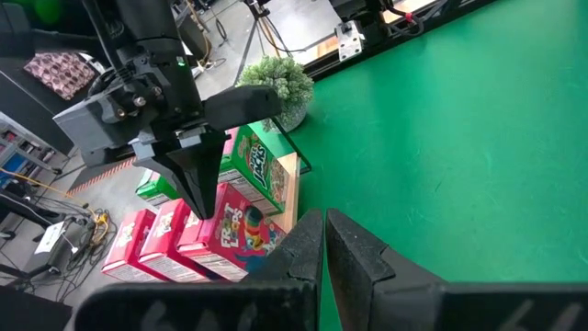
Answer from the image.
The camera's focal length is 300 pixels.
(1) Tell me the distance between the camera and the spot at pixel [93, 220]. (Unit: cm)
Solution: about 271.2 centimeters
(2) Need depth of the spot at pixel [410, 52] from the camera. (Unit: cm)
Solution: about 56.2 centimeters
(3) Hey, which is nearer the camera, the spot at pixel [563, 37] or the spot at pixel [452, 203]?
Solution: the spot at pixel [452, 203]
(4) From where the camera sits, does the spot at pixel [450, 164] lie nearer than the spot at pixel [442, 269]? (yes/no)
Solution: no
(5) How much distance lies between the spot at pixel [93, 220] and the spot at pixel [410, 52], point to point? (Unit: cm)
Solution: about 307.7 centimeters
